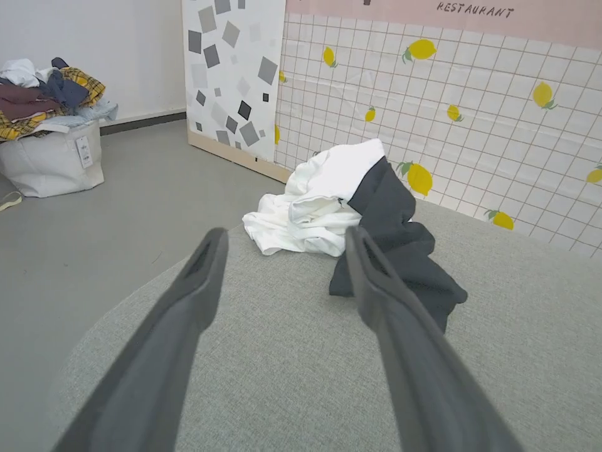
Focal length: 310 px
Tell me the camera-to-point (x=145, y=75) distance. 1.596 meters.
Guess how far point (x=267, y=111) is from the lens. 1.196 meters.
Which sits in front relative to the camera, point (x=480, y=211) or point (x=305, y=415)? Point (x=305, y=415).
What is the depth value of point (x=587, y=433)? 0.213 meters.
